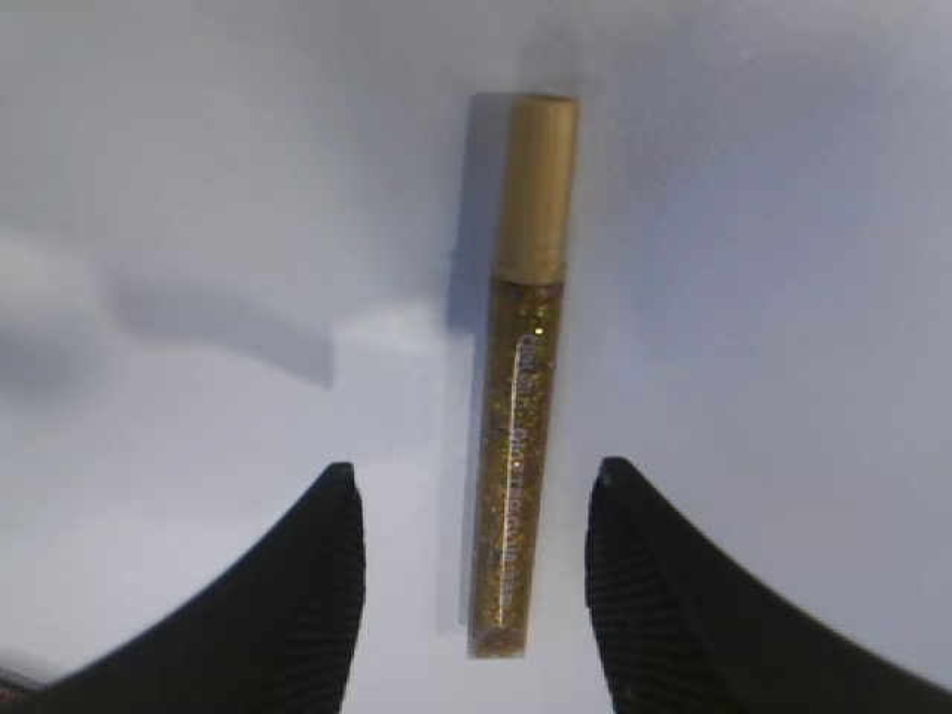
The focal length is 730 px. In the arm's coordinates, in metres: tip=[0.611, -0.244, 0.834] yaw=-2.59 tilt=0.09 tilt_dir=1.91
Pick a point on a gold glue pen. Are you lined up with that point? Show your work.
Gold glue pen: pixel (513, 380)
Going straight down, the gripper lands at: (472, 366)
Offset right in the picture ≈ 0.008 m
Offset up in the picture ≈ 0.002 m
Picture right, in the arm's axes = (cos(yaw), sin(yaw)) = (cos(-2.59), sin(-2.59)) = (-0.852, -0.524)
Picture up, in the arm's axes = (-sin(yaw), cos(yaw)) = (0.524, -0.852)
Move = offset right * picture right + offset up * picture up = 0.008 * (-0.852, -0.524) + 0.002 * (0.524, -0.852) = (-0.006, -0.006) m
New position = tip + move = (0.611, -0.244) + (-0.006, -0.006) = (0.605, -0.250) m
Distance to move = sqrt((-0.006)^2 + (-0.006)^2) = 0.008 m
Lined up (within 0.02 m)? 0.008 < 0.02, so yes
